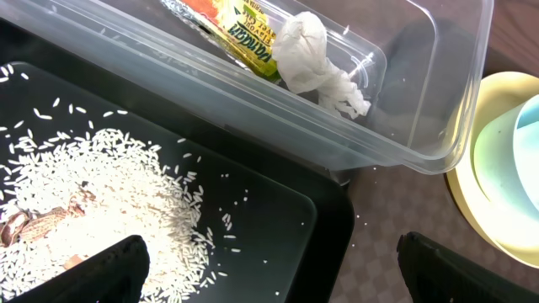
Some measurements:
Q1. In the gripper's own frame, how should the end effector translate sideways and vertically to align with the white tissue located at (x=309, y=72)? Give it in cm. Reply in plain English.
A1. The in-plane displacement from the gripper axis to the white tissue located at (x=309, y=72) amounts to 2.6 centimetres right and 3.9 centimetres up.

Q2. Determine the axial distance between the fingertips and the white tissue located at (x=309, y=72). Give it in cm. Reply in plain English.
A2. The axial distance from the jaws to the white tissue located at (x=309, y=72) is 12.0 centimetres.

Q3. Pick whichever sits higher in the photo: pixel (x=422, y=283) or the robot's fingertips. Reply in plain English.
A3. The robot's fingertips are higher in the photo.

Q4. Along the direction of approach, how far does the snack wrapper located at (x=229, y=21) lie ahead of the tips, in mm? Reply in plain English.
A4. The along-axis distance from the fingertips to the snack wrapper located at (x=229, y=21) works out to 168 millimetres.

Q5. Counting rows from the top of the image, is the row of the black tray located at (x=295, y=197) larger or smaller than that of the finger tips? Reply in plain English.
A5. The row number is smaller for the black tray located at (x=295, y=197).

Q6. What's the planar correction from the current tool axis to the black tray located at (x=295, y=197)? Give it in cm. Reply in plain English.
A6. To line the gripper up with the black tray located at (x=295, y=197) in its own frame, it should move 1.9 centimetres right and 5.5 centimetres down.

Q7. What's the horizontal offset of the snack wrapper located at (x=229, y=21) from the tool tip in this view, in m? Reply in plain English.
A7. Measured sideways from the fingers, the position of the snack wrapper located at (x=229, y=21) is 0.033 metres left.

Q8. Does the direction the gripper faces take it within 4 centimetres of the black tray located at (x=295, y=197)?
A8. no

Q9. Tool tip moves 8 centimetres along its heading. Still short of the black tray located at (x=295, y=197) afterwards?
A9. yes

